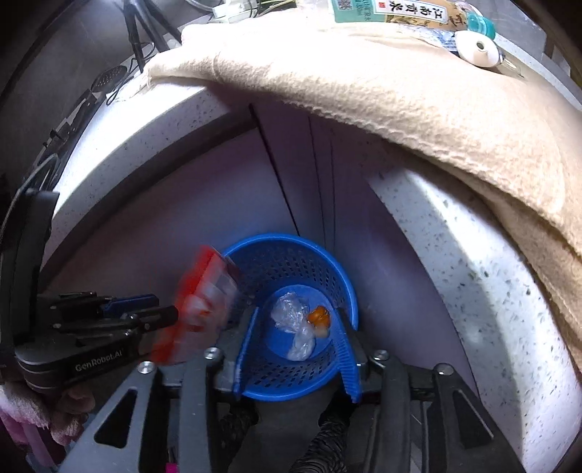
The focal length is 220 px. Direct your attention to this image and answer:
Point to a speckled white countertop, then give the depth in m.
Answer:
(145, 145), 0.134 m

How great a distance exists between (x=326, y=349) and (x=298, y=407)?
455 mm

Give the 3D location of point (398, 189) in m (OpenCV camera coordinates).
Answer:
(0.041, -0.024, 0.077)

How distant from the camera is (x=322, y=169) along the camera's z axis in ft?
0.85

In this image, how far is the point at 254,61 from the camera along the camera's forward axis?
7.5 cm

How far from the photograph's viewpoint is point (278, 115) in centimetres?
18.6

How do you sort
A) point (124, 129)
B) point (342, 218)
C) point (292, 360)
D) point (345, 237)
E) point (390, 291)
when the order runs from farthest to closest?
point (292, 360) > point (345, 237) > point (342, 218) > point (390, 291) > point (124, 129)

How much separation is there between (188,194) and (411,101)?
0.770 feet

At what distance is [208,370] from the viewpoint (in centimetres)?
6.8

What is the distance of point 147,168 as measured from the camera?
167mm

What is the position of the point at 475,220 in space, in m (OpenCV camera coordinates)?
(0.059, -0.010, 0.054)

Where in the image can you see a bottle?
(400,11)

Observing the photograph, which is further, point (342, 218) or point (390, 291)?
point (342, 218)

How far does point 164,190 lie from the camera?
203 millimetres

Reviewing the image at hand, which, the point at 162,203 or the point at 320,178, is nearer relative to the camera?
the point at 162,203

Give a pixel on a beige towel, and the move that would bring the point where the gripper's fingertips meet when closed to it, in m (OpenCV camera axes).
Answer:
(400, 95), offset (0.032, -0.085, -0.079)

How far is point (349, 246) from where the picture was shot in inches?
12.30

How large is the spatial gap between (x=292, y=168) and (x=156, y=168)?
0.522 feet

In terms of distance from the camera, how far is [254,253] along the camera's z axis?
37.7 cm

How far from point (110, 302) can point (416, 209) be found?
8.75 inches
